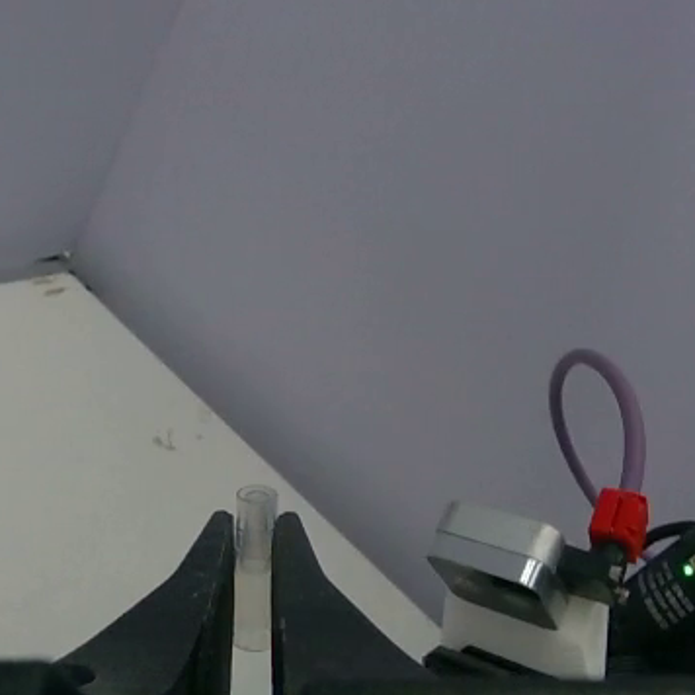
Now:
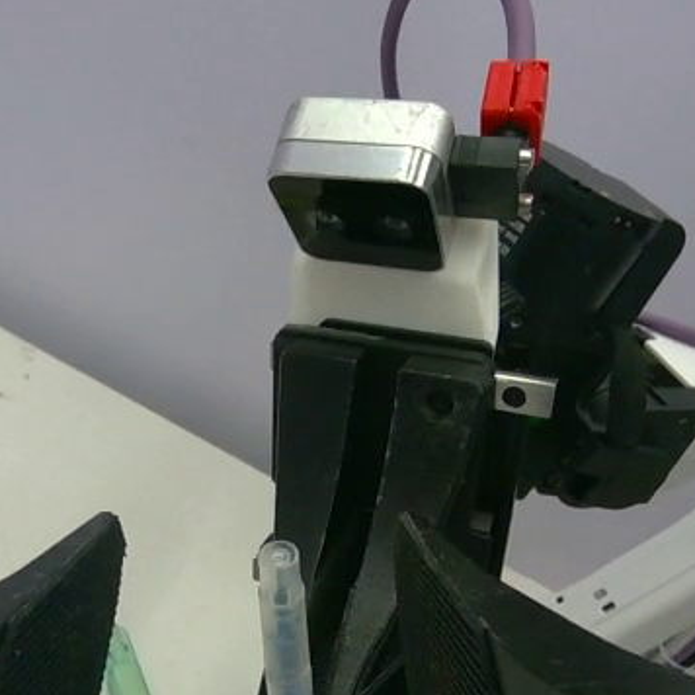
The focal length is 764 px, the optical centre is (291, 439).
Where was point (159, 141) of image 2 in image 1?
[372, 253]
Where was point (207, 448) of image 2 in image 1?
[345, 543]
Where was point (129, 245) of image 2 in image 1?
[321, 338]
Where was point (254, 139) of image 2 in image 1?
[462, 270]
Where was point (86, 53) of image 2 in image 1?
[327, 165]
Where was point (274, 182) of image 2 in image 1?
moved
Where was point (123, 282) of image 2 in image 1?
[306, 370]
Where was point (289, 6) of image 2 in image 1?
[525, 160]
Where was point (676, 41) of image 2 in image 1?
out of view
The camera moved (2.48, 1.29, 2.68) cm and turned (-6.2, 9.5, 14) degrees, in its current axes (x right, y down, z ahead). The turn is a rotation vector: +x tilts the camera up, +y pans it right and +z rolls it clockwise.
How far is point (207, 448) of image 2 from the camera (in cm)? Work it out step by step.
In image 1: (345, 543)
Lens distortion: small
Corrected for the turn = (345, 543) rotated by (6.2, -9.5, -14) degrees = (233, 460)
Shift in x = 233 − 207 = 26 px
Pixels from centre = 233 − 291 = -58 px
Depth = (focal length × move right − pixels from centre × move ahead) ÷ shift = (764 × 2.48 − (-58) × 2.68) ÷ 26 = (1894.72 − (-155.44)) ÷ 26 = 2050.16 ÷ 26 = 78.9 cm
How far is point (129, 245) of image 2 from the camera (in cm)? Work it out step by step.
In image 1: (321, 338)
Lens distortion: small
Corrected for the turn = (321, 338) rotated by (6.2, -9.5, -14) degrees = (158, 263)
Shift in x = 158 − 129 = 29 px
Pixels from centre = 158 − 291 = -133 px
Depth = (focal length × move right − pixels from centre × move ahead) ÷ shift = (764 × 2.48 − (-133) × 2.68) ÷ 29 = (1894.72 − (-356.44)) ÷ 29 = 2251.16 ÷ 29 = 77.6 cm
